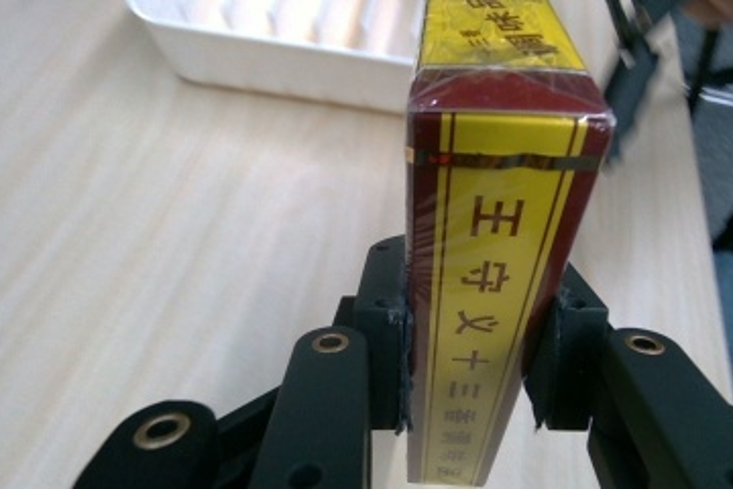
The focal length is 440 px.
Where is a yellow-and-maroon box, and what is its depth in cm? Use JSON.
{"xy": [510, 119], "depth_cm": 5.4}
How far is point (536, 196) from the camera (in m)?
0.061
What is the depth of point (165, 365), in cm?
20.8
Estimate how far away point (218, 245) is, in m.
0.240
